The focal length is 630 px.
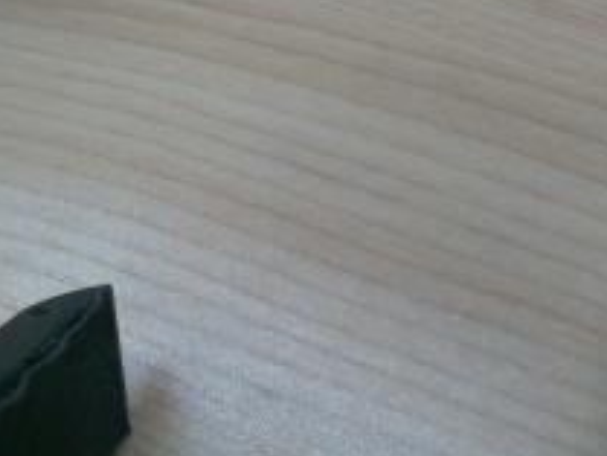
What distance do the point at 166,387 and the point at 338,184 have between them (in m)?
0.047

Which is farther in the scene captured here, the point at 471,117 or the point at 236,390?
the point at 471,117

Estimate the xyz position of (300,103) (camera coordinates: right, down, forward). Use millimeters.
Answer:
(0, -25, 128)

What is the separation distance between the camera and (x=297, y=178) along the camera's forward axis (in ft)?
0.388

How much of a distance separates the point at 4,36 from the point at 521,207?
0.374 feet

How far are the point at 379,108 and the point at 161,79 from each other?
0.045m

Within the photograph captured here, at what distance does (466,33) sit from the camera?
135 mm

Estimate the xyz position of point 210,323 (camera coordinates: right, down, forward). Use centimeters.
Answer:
(-1.5, 1.6, 10.4)

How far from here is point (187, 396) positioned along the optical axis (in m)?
0.098

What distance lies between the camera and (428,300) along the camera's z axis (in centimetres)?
10.3

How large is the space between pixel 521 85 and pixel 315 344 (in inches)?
2.70

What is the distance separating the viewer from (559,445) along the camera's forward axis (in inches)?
3.51

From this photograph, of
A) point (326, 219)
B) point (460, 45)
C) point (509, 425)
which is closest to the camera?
point (509, 425)

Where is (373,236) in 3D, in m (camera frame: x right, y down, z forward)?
(0.012, 0.002, 0.111)

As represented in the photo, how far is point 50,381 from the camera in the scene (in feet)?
0.214

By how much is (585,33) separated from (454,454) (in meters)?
0.095

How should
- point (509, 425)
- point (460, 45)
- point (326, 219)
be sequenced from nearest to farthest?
1. point (509, 425)
2. point (326, 219)
3. point (460, 45)

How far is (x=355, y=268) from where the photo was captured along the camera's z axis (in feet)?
0.352

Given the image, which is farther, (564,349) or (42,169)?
(42,169)

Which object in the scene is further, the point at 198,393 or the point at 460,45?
the point at 460,45

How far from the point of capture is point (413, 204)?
0.372 feet

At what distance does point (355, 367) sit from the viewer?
9.8 cm
